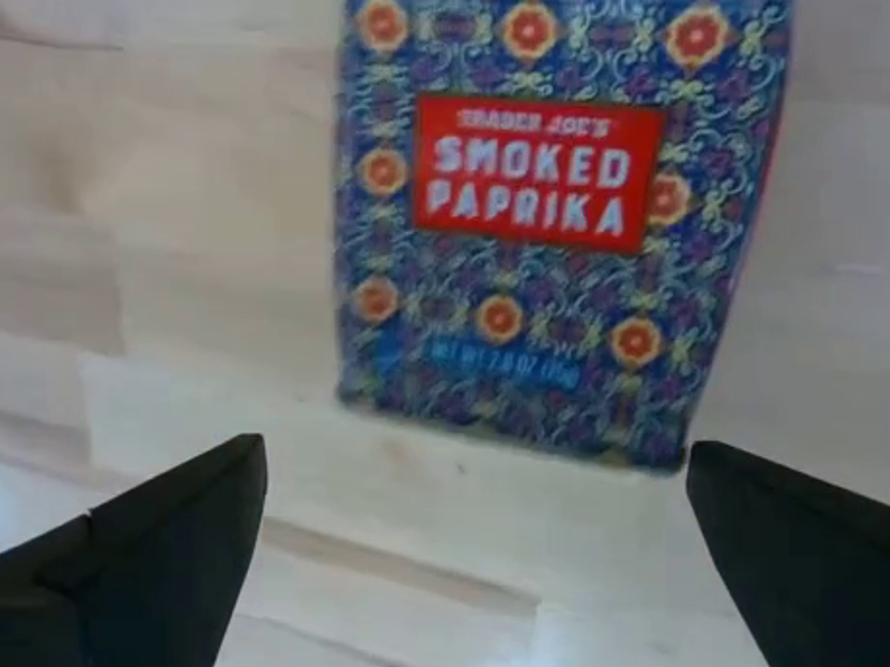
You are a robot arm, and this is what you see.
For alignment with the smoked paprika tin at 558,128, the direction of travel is right.
